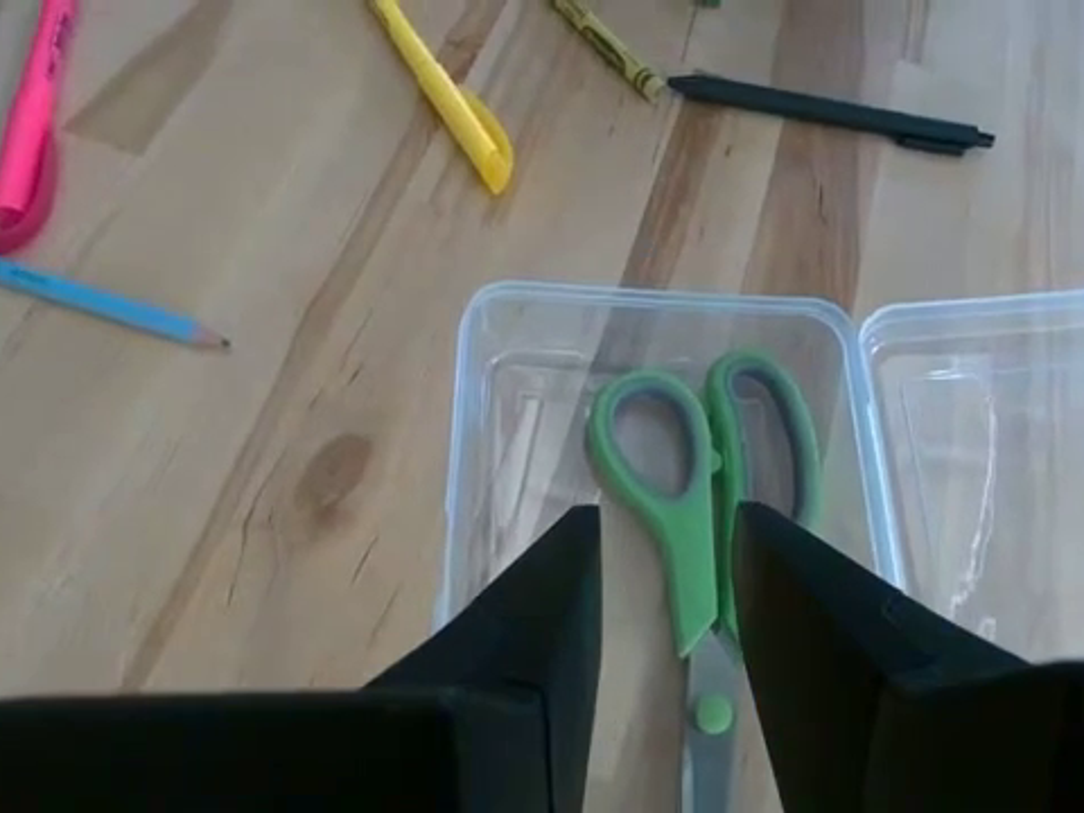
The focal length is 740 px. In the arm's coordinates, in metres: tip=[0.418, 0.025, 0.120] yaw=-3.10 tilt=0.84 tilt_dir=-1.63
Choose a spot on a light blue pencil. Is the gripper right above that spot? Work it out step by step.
Light blue pencil: pixel (91, 301)
Going straight down, the gripper lands at: (581, 663)
Offset right in the image ≈ -0.167 m
Offset up in the image ≈ 0.109 m
Image right, in the arm's axes = (cos(yaw), sin(yaw)) = (cos(-3.10), sin(-3.10)) = (-0.999, -0.042)
Image up, in the arm's axes = (-sin(yaw), cos(yaw)) = (0.042, -0.999)
Move = offset right * image right + offset up * image up = -0.167 * (-0.999, -0.042) + 0.109 * (0.042, -0.999) = (0.171, -0.102) m
Target = tip + move = (0.418, 0.025) + (0.171, -0.102) = (0.589, -0.077) m
Distance to move = sqrt(0.171^2 + (-0.102)^2) = 0.199 m
Lined up (within 0.02 m)? 0.199 >= 0.02, so no
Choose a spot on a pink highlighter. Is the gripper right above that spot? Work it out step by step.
Pink highlighter: pixel (25, 170)
Going straight down, the gripper lands at: (581, 663)
Offset right in the image ≈ -0.198 m
Offset up in the image ≈ 0.154 m
Image right, in the arm's axes = (cos(yaw), sin(yaw)) = (cos(-3.10), sin(-3.10)) = (-0.999, -0.042)
Image up, in the arm's axes = (-sin(yaw), cos(yaw)) = (0.042, -0.999)
Move = offset right * image right + offset up * image up = -0.198 * (-0.999, -0.042) + 0.154 * (0.042, -0.999) = (0.204, -0.146) m
Target = tip + move = (0.418, 0.025) + (0.204, -0.146) = (0.622, -0.121) m
Distance to move = sqrt(0.204^2 + (-0.146)^2) = 0.251 m
Lined up (within 0.02 m)? 0.251 >= 0.02, so no
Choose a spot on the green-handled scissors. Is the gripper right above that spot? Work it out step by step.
Green-handled scissors: pixel (687, 518)
Going straight down, the gripper lands at: (581, 663)
Offset right in the image ≈ 0.031 m
Offset up in the image ≈ 0.043 m
Image right, in the arm's axes = (cos(yaw), sin(yaw)) = (cos(-3.10), sin(-3.10)) = (-0.999, -0.042)
Image up, in the arm's axes = (-sin(yaw), cos(yaw)) = (0.042, -0.999)
Move = offset right * image right + offset up * image up = 0.031 * (-0.999, -0.042) + 0.043 * (0.042, -0.999) = (-0.029, -0.044) m
Target = tip + move = (0.418, 0.025) + (-0.029, -0.044) = (0.389, -0.019) m
Distance to move = sqrt((-0.029)^2 + (-0.044)^2) = 0.053 m
Lined up (within 0.02 m)? 0.053 >= 0.02, so no
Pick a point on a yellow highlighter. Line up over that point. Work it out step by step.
Yellow highlighter: pixel (468, 116)
Going straight down, the gripper lands at: (581, 663)
Offset right in the image ≈ -0.050 m
Offset up in the image ≈ 0.199 m
Image right, in the arm's axes = (cos(yaw), sin(yaw)) = (cos(-3.10), sin(-3.10)) = (-0.999, -0.042)
Image up, in the arm's axes = (-sin(yaw), cos(yaw)) = (0.042, -0.999)
Move = offset right * image right + offset up * image up = -0.050 * (-0.999, -0.042) + 0.199 * (0.042, -0.999) = (0.058, -0.197) m
Target = tip + move = (0.418, 0.025) + (0.058, -0.197) = (0.476, -0.172) m
Distance to move = sqrt(0.058^2 + (-0.197)^2) = 0.205 m
Lined up before moving (within 0.02 m)? 0.205 >= 0.02, so no
